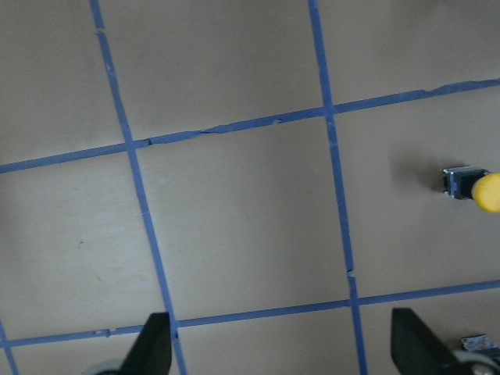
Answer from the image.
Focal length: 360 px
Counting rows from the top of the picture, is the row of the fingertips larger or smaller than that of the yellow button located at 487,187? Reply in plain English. The row number is larger for the fingertips.
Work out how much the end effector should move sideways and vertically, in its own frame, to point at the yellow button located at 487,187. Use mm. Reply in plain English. To center the yellow button located at 487,187 on the tool axis, the gripper moves 210 millimetres to the right and 40 millimetres up.
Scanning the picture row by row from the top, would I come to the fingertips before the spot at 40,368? Yes.
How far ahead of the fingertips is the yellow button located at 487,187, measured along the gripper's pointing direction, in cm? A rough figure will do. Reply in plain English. The approach depth from the fingertips to the yellow button located at 487,187 is about 19 centimetres.
